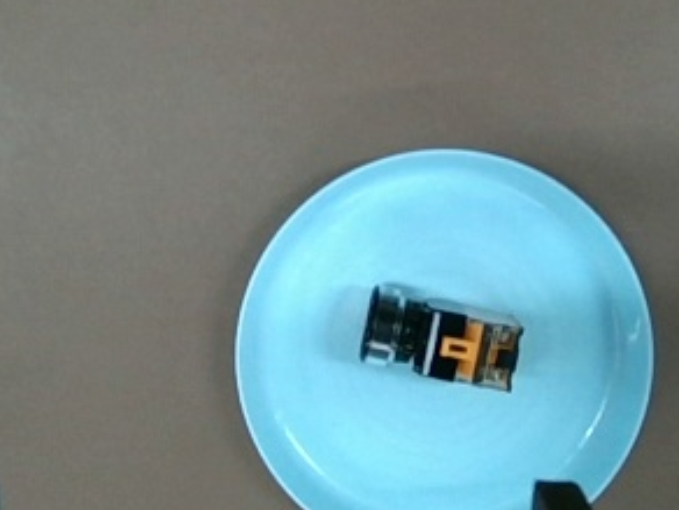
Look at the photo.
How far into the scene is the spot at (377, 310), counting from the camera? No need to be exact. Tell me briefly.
The depth is 0.39 m.
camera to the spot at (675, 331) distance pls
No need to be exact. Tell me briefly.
I'd estimate 0.43 m.
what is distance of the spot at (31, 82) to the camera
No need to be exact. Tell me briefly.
Approximately 0.41 m.
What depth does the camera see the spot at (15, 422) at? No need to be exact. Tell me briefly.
0.43 m.
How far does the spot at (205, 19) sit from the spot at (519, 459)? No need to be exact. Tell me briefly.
About 0.25 m, straight-line.
